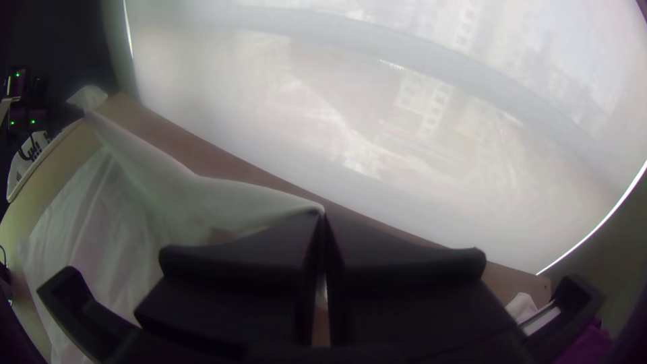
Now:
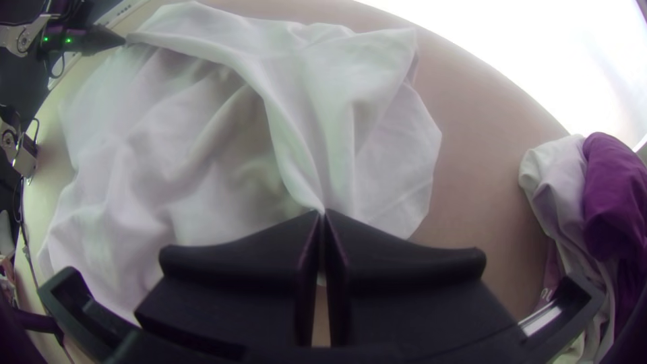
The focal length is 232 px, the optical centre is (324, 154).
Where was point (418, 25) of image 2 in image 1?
[327, 203]
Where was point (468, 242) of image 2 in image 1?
out of view
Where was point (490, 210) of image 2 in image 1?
out of view
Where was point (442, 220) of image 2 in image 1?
out of view
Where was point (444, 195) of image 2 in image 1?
out of view
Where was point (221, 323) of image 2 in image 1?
on the gripper
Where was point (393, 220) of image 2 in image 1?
out of view
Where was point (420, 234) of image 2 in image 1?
out of view
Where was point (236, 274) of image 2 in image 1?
on the gripper
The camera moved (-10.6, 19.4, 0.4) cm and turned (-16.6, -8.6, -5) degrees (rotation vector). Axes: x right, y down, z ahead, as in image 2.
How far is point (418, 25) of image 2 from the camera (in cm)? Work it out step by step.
Match in image 1: (327, 203)
Lens distortion: too large to triangulate
Depth ≈ 32.4 cm
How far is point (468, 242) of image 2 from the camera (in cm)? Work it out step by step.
Match in image 1: out of view, so can't triangulate
Depth ≈ 16.3 cm
